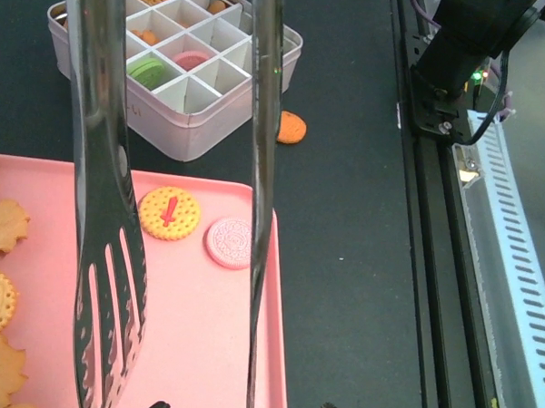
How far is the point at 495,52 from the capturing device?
414 mm

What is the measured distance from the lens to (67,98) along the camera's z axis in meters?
0.356

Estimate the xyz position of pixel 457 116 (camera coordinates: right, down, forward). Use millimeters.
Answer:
(213, -101, 471)

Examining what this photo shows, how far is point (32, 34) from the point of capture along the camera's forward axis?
0.392 metres

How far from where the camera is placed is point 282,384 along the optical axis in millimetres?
252

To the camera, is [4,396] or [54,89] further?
[54,89]

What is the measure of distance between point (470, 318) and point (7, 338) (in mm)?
340

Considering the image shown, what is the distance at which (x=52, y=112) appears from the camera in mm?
342

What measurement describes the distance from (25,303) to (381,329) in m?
0.253

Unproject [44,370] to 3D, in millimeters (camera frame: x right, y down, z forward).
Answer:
(-139, 101, 228)

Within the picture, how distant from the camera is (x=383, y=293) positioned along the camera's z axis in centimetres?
32.5

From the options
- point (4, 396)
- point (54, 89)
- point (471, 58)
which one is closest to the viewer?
point (4, 396)

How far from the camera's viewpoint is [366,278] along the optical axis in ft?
1.077

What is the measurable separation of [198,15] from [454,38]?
0.901 feet

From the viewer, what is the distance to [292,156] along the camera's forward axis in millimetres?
387

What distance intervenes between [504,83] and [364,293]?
26.7 centimetres

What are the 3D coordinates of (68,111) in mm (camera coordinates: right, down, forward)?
(-186, -84, 347)

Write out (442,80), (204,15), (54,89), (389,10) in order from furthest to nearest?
(389,10)
(442,80)
(204,15)
(54,89)

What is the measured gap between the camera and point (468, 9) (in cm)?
40.2

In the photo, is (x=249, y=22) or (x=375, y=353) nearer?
(x=375, y=353)

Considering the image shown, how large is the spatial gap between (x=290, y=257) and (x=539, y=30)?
2.169 feet

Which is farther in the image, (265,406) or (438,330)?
(438,330)

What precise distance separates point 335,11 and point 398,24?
3.83 inches
